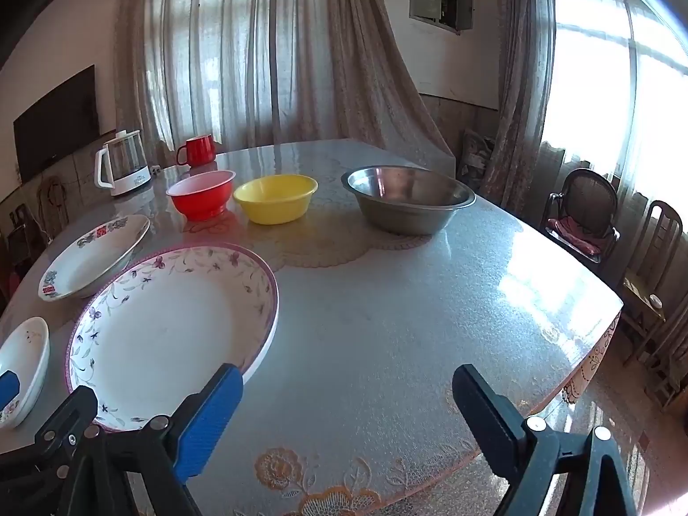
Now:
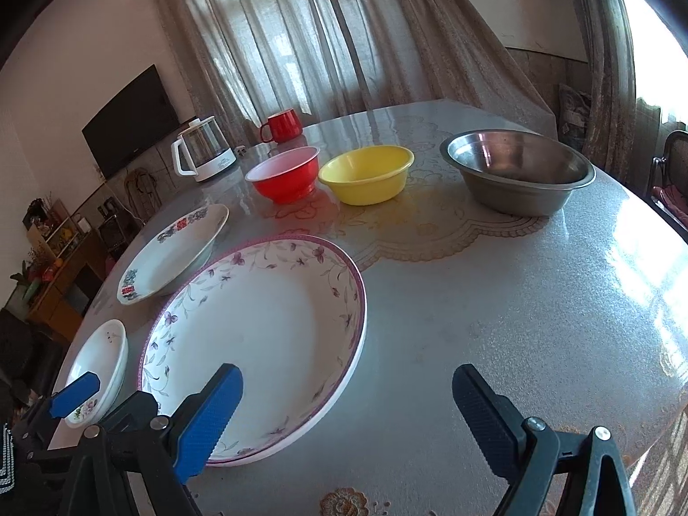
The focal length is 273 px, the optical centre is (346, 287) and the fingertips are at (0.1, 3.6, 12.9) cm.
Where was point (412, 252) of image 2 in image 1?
[312, 261]
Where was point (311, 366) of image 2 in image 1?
[230, 349]
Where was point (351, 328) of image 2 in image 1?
[265, 314]
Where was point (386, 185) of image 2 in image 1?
[292, 206]
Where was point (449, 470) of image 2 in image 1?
[364, 421]
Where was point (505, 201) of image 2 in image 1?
[394, 221]
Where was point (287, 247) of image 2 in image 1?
[204, 253]
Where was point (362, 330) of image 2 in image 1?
[275, 314]
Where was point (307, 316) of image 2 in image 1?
[224, 309]
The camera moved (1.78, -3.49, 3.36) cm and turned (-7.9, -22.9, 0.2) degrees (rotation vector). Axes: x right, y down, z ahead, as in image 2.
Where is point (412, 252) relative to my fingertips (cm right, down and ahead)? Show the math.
Match in image 1: (312, 261)
Lens distortion: small
With the camera's turn undone = (312, 261) rotated by (7.9, 22.9, -0.2) degrees = (424, 220)
Parallax in y = 220 − 252 = -32 px
Pixels from centre = 220 − 287 = -67 px
Depth = (focal length × move down − pixels from centre × move ahead) / parallax = (273 × (-3.49) − (-67) × 3.36) / (-32) = (-952.77 − (-225.12)) / (-32) = -727.65 / (-32) = 22.7 cm
Right of the camera ≈ 5.7 cm
Down from the camera ≈ -2.9 cm
From the fingertips = (right, down, depth) − fingertips = (5.7, -2.9, 22.7) − (0.1, 3.6, 12.9) = (5.6, -6.5, 9.8) cm
Would closing now pinch that exact spot? no
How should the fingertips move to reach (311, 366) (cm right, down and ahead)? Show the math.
Match in image 1: (230, 349)
Lens distortion: small
With the camera's turn undone = (230, 349) rotated by (7.9, 22.9, -0.2) degrees = (347, 307)
Parallax in y = 307 − 366 = -59 px
Pixels from centre = 307 − 287 = 20 px
Depth = (focal length × move down − pixels from centre × move ahead) / parallax = (273 × (-3.49) − 20 × 3.36) / (-59) = (-952.77 − 67.2) / (-59) = -1019.97 / (-59) = 17.3 cm
Right of the camera ≈ -2.3 cm
Down from the camera ≈ 5.2 cm
From the fingertips = (right, down, depth) − fingertips = (-2.3, 5.2, 17.3) − (0.1, 3.6, 12.9) = (-2.4, 1.6, 4.4) cm
Would closing now pinch that exact spot? no
